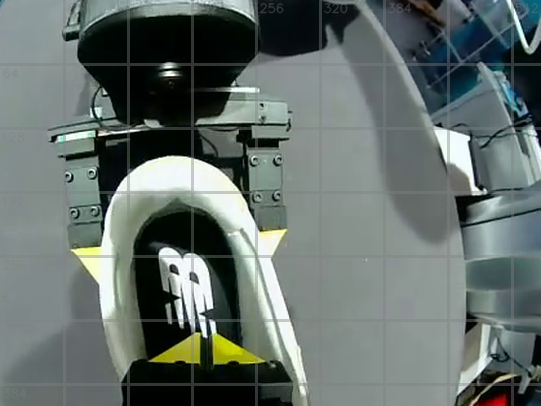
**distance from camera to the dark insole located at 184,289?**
Roughly 139 millimetres

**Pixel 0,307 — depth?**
Roughly 121 millimetres

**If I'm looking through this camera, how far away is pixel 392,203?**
Roughly 266 millimetres

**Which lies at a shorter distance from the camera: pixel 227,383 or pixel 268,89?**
Pixel 227,383

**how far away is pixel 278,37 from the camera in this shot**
Roughly 273 millimetres

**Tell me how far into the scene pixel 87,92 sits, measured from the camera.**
Roughly 188 millimetres

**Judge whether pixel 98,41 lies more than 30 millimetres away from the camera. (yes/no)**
Yes

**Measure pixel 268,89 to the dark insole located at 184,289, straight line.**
Roughly 194 millimetres

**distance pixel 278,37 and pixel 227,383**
Roughly 320 millimetres

